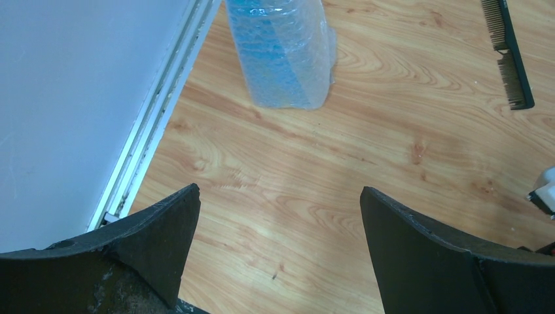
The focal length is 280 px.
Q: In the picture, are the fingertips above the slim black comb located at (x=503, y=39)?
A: No.
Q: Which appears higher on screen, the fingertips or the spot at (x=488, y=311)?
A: The fingertips.
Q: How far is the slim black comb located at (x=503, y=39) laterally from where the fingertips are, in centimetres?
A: 28.3 centimetres to the right.
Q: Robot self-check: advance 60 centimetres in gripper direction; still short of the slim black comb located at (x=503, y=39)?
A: No.
